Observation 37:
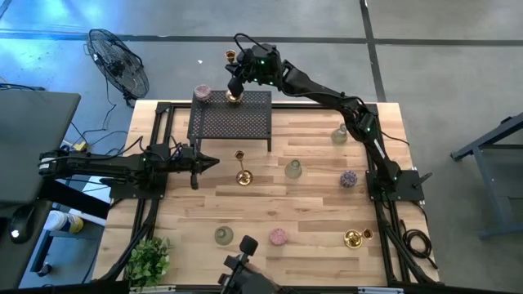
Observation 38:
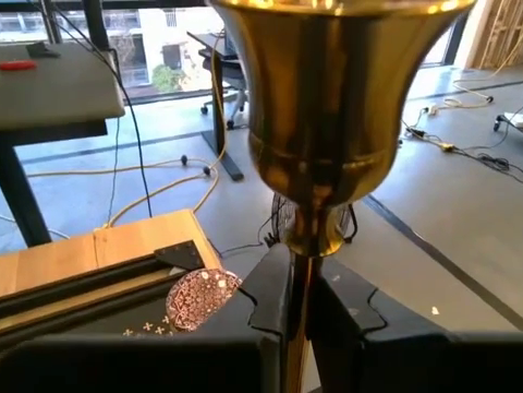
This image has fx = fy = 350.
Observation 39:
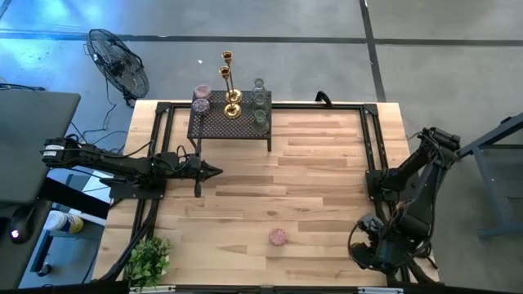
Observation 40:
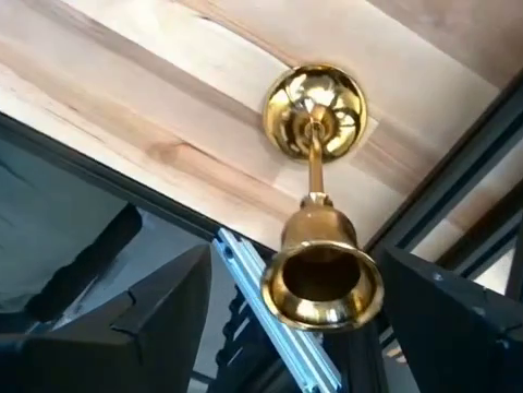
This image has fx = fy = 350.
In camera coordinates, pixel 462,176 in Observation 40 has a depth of 0.202 meters.
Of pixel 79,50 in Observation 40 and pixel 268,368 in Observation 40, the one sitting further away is pixel 268,368 in Observation 40.
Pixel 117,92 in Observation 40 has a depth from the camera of 0.236 meters.
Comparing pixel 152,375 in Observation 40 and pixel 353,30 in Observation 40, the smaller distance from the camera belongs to pixel 152,375 in Observation 40.
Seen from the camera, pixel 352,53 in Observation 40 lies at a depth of 0.202 meters.
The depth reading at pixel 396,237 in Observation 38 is 1.891 meters.
